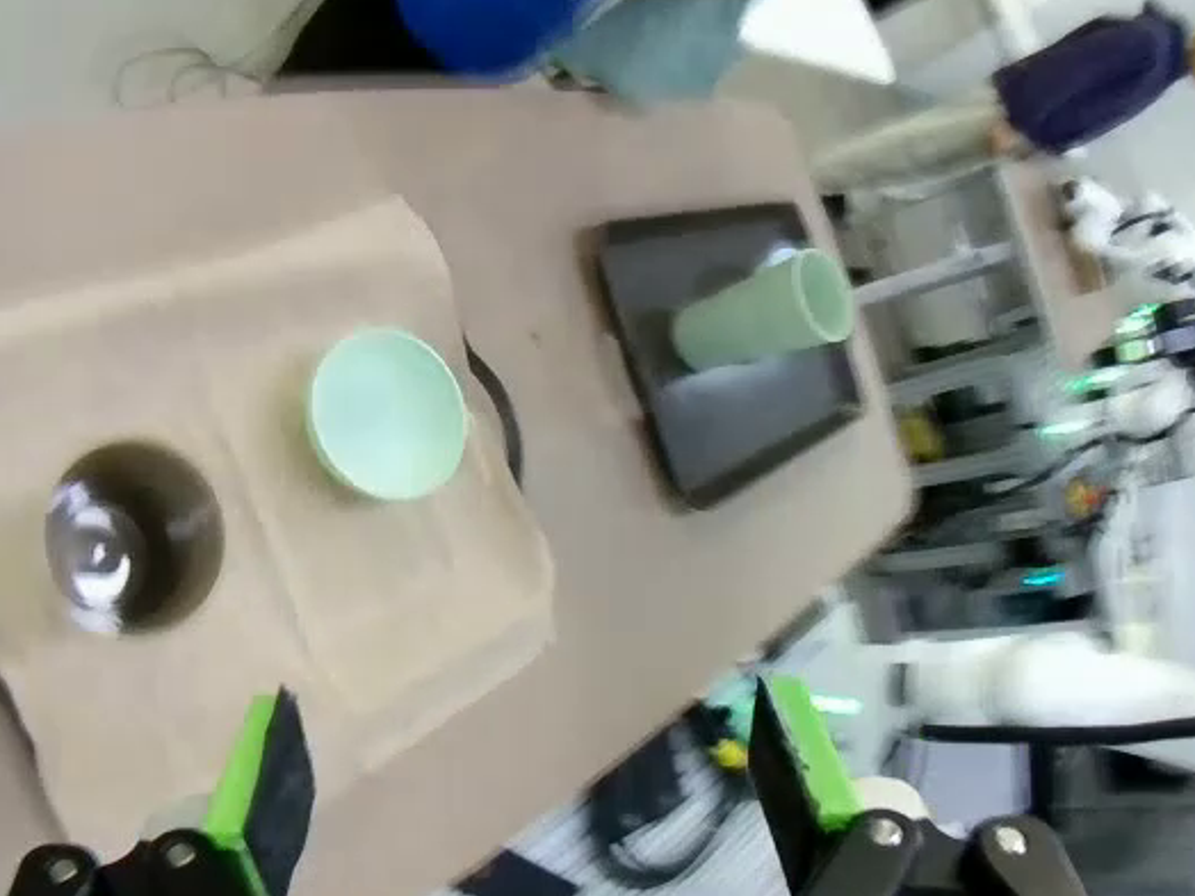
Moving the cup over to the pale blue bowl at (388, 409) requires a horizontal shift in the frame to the left.
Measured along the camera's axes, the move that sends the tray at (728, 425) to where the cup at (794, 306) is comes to 3.2 cm right, 9.4 cm up and 16.0 cm back.
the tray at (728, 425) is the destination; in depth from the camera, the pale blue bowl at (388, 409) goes farther
